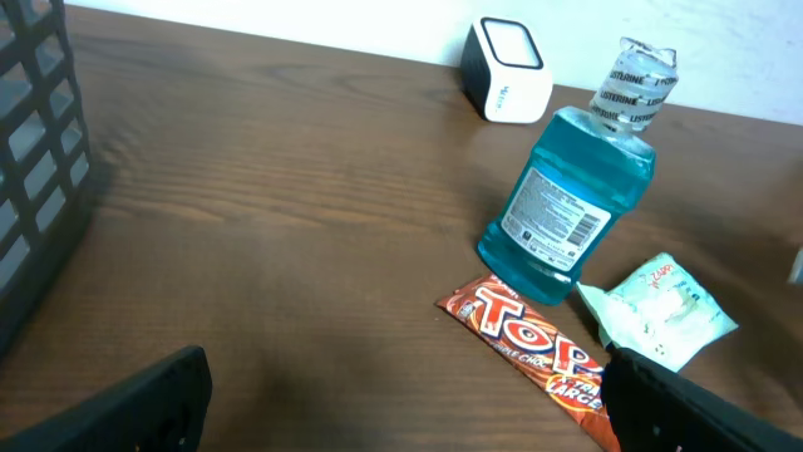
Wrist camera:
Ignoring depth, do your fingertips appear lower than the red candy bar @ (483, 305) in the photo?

Yes

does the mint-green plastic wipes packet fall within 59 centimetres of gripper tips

Yes

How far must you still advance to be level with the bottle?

16.0 centimetres

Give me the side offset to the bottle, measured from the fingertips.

Right: 10.9 centimetres

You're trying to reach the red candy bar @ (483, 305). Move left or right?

Right

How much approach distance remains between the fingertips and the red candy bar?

15.1 centimetres

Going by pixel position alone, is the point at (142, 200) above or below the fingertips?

Above

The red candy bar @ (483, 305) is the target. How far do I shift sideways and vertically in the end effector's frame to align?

Right: 5.4 centimetres, down: 9.5 centimetres

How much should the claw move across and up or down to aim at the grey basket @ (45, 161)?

Left: 17.8 centimetres, up: 1.3 centimetres

